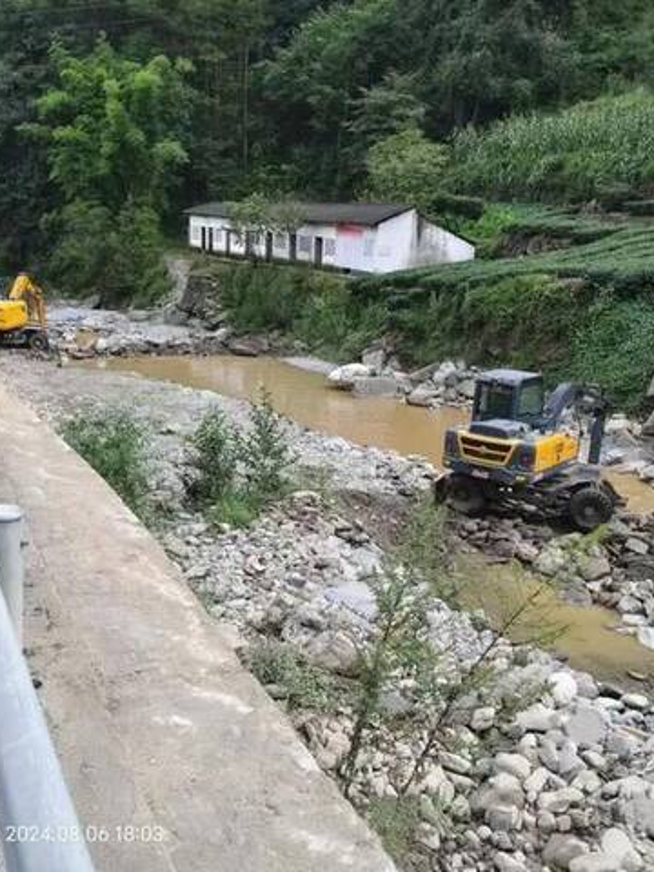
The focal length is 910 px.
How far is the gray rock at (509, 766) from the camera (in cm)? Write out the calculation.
Opposite edges: (494, 758), (532, 771)
True size ≈ 27.0 cm
Size in the image = sqrt((532 - 494)^2 + (771 - 758)^2) = 40 px
Depth = focal length * true size / size in the image = 910 * 27.0 / 40 = 614.2 cm
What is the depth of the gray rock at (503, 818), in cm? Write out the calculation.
Opposite edges: (483, 818), (522, 818)
True size ≈ 23.5 cm
Size in the image = 522 - 483 = 39 px
Depth = focal length * true size / size in the image = 910 * 23.5 / 39 = 548.3 cm
